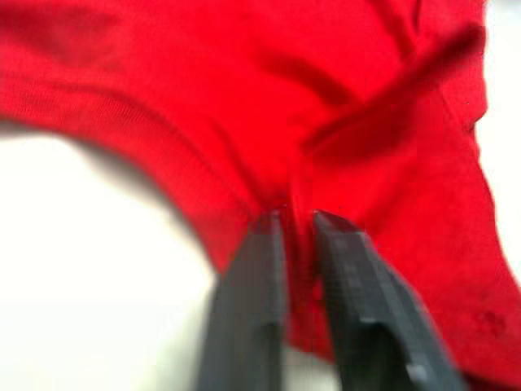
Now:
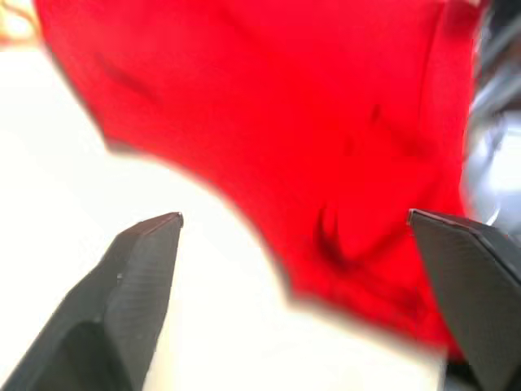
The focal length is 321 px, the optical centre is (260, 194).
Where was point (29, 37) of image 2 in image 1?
out of view
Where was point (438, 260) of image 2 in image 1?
on the gripper
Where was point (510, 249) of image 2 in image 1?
on the gripper
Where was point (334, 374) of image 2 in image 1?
out of view
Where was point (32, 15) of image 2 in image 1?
out of view
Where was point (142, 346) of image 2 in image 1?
on the gripper
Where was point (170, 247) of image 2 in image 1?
on the gripper
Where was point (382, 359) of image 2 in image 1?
out of view
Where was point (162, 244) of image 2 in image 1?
on the gripper
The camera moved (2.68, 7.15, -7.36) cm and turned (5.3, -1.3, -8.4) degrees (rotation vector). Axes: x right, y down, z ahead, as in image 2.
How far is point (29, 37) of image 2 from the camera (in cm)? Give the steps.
Same point in image 1: out of view, so can't triangulate
Depth by eye ≈ 18.1 cm
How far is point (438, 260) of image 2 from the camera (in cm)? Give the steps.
Same point in image 1: it moves with the camera, so can't triangulate
Depth by eye ≈ 8.5 cm
